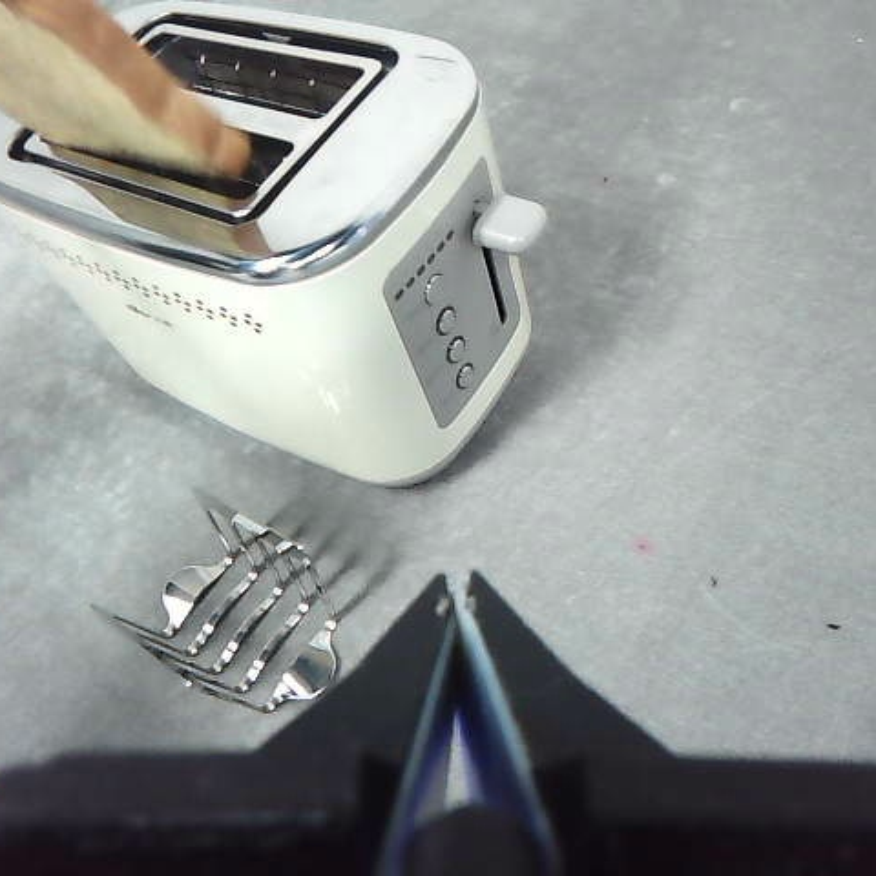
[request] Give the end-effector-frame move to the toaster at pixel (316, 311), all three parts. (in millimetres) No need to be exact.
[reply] 56 millimeters left; 1 millimeter up; 214 millimeters forward
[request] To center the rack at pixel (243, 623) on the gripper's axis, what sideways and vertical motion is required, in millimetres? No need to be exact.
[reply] 111 millimeters left / 172 millimeters down
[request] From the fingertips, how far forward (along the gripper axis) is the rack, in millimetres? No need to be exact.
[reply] 257 millimeters
